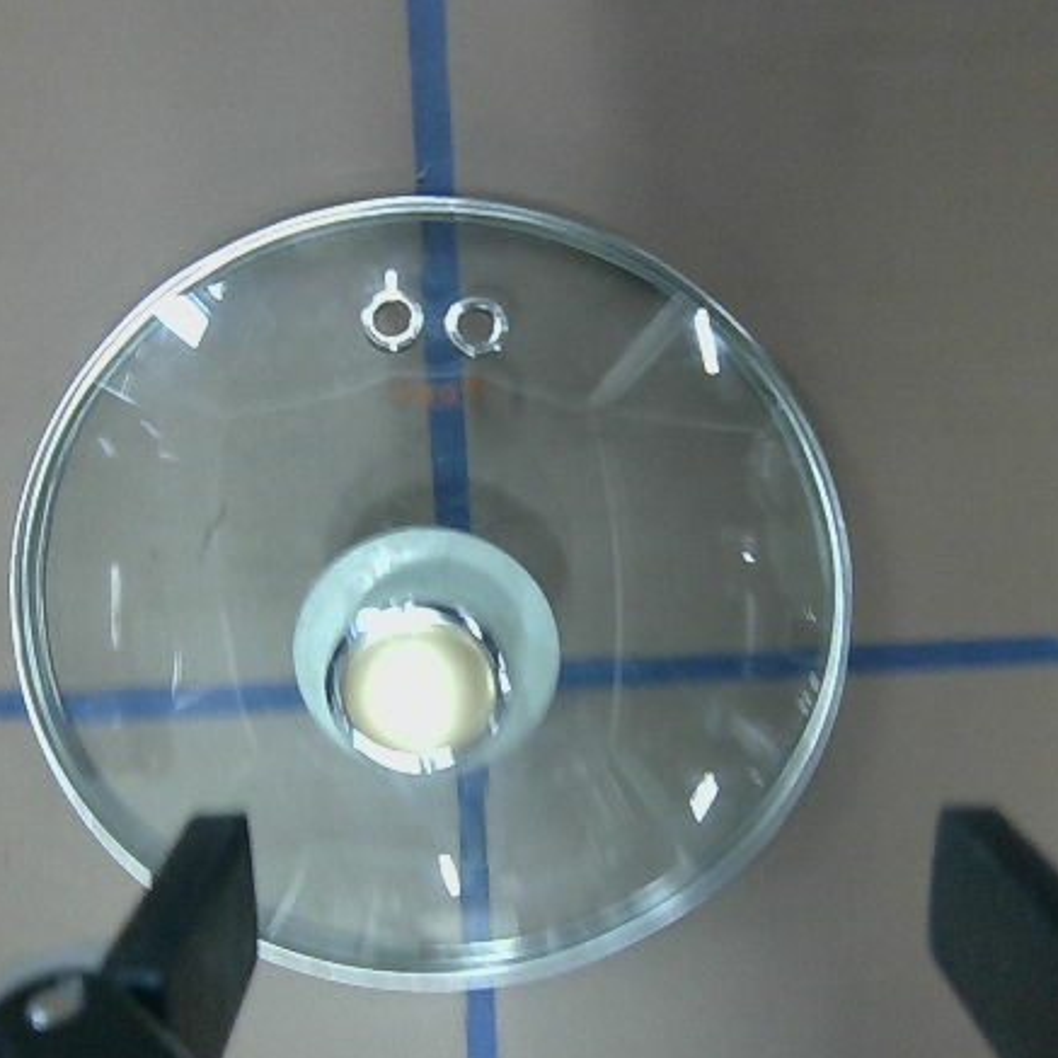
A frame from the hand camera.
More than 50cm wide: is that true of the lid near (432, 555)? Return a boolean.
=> false
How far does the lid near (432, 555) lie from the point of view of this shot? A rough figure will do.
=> ~0.30m
